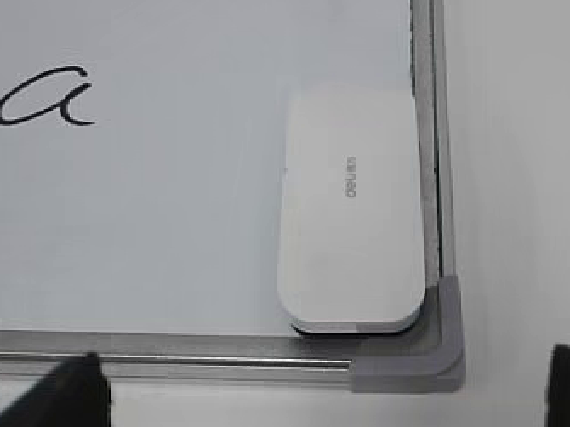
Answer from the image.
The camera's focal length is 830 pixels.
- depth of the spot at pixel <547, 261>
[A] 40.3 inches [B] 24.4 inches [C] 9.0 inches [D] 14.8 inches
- [D]
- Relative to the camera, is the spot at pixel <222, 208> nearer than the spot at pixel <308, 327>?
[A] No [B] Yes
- [A]
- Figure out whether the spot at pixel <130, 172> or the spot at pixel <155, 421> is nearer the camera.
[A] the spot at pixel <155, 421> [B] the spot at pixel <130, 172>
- [A]
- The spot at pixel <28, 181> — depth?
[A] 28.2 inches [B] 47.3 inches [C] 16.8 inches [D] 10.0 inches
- [C]
